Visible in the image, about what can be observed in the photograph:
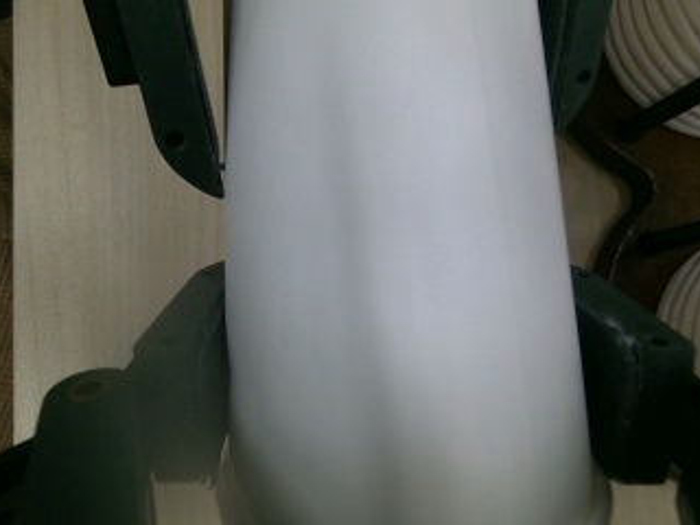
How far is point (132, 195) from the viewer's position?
14.6 cm

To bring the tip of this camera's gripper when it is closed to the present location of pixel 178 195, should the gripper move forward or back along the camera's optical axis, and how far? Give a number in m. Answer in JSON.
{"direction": "forward", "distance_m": 0.035}

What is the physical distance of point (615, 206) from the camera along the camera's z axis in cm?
16.3

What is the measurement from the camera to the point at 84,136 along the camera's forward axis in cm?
14.7

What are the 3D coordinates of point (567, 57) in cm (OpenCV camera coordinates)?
(3.4, -3.2, 7.4)

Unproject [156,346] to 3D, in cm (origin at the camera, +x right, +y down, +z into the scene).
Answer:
(-2.6, 1.1, 6.3)

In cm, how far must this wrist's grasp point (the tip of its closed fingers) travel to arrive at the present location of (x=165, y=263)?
7.3

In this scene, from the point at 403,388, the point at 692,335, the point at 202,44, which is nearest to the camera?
the point at 403,388

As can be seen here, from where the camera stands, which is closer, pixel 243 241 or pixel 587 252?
pixel 243 241

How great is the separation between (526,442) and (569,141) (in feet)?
0.461

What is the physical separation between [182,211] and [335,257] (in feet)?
0.354

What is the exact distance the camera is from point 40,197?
143 mm

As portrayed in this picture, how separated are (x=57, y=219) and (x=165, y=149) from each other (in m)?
0.092

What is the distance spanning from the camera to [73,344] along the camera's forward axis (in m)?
0.139

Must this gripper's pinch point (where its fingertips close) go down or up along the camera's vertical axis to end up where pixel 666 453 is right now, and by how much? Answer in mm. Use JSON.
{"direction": "down", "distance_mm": 19}

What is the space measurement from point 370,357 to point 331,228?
0.015m

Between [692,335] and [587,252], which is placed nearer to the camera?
[692,335]

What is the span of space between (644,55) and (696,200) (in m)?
0.050

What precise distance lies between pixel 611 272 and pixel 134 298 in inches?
5.80

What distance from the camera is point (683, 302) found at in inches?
5.42

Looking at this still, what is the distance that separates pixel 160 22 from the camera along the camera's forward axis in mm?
64

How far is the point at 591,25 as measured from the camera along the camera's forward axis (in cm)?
7.5

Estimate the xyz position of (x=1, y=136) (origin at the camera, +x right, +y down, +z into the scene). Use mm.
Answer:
(-168, -61, 227)

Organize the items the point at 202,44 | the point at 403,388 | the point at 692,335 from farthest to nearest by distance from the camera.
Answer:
the point at 202,44
the point at 692,335
the point at 403,388

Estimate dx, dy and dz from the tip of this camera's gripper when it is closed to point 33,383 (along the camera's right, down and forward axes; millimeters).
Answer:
(-100, 29, 24)

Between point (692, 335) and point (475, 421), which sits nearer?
point (475, 421)

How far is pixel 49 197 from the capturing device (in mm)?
144
